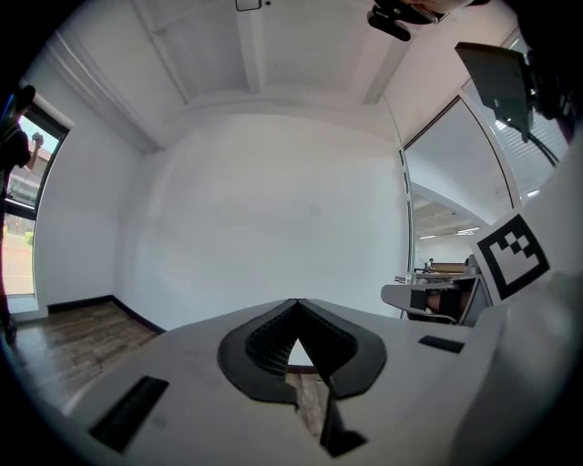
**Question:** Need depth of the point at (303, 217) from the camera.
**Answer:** Approximately 109.2cm.

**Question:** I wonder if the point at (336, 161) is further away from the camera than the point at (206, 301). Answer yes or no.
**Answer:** yes

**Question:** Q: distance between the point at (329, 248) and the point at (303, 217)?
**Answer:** It's about 32.1cm.

